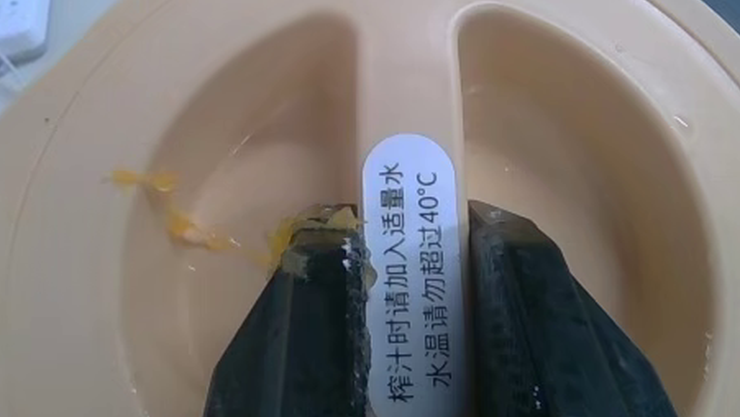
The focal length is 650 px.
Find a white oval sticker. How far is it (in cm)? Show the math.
Location: (407, 271)
Edge pixels: (372, 289), (461, 286)
Size in pixels = sqrt((461 - 372)^2 + (289 - 286)^2) = 89 px
Real size: about 1.2 cm
Distance = focal length * real size / size in pixels = 650 * 1.2 / 89 = 8.8 cm
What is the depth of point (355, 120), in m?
0.101
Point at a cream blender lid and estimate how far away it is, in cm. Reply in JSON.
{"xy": [69, 320], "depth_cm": 9.5}
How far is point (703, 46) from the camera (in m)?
0.111
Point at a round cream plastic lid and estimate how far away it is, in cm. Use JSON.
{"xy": [135, 271], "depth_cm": 10.0}
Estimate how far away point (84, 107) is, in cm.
10.7
